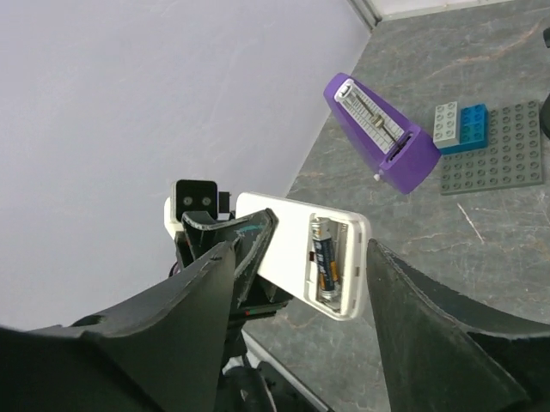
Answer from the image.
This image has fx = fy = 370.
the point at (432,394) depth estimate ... 7.2cm.
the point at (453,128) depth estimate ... 50.3cm.
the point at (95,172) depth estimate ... 60.8cm.
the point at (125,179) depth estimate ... 63.7cm.
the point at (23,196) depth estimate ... 56.3cm.
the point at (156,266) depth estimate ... 70.6cm.
